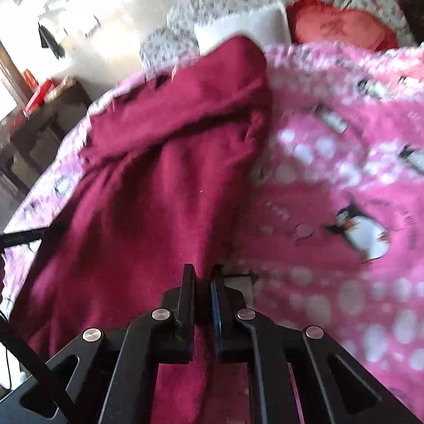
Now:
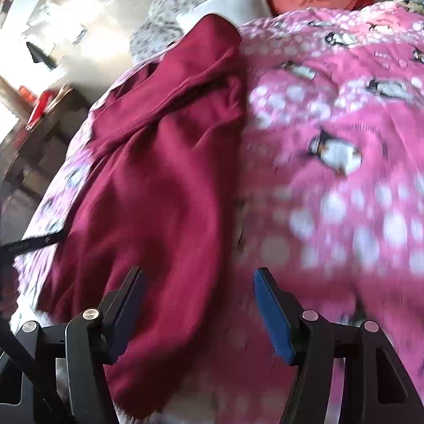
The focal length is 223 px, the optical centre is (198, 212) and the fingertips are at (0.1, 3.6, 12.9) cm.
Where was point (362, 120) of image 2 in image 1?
[393, 198]
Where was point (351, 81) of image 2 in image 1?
[383, 143]
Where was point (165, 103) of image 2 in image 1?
[175, 127]
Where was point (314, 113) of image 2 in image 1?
[343, 176]
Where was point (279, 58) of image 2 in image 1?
[307, 99]
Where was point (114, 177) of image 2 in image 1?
[104, 200]
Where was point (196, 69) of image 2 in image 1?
[215, 94]
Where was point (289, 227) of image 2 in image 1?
[305, 316]
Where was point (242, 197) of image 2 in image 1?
[255, 270]
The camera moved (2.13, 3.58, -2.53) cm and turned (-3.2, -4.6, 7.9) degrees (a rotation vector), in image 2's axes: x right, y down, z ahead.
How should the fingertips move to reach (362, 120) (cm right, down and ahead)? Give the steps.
Match in image 1: (393, 198)
Lens distortion: too large to triangulate
Depth by eye ~ 13.2 cm
Right of the camera ~ 13.2 cm
Down from the camera ~ -7.4 cm
From the fingertips = (right, down, depth) - fingertips = (13.2, -7.4, 13.2) - (0.1, 3.6, 12.9) = (13.1, -11.0, 0.3) cm
Between the fingers? no
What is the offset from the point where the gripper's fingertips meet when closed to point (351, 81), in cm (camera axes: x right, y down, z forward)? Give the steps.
Match in image 1: (383, 143)
Lens distortion: too large to triangulate
Depth by eye ~ 15.8 cm
Right of the camera ~ 15.9 cm
Down from the camera ~ -13.6 cm
From the fingertips = (right, down, depth) - fingertips = (15.9, -13.6, 15.8) - (0.1, 3.6, 12.9) = (15.8, -17.2, 2.9) cm
Between the fingers? no
